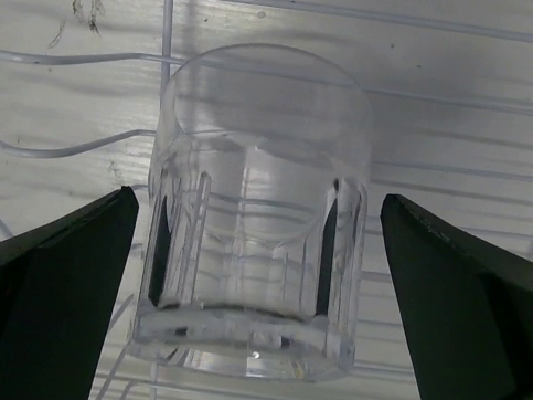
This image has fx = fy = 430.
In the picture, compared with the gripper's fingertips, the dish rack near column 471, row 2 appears higher.
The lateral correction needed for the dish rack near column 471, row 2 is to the right.
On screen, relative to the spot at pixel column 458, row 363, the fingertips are higher.
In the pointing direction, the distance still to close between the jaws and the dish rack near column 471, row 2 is 88 millimetres.
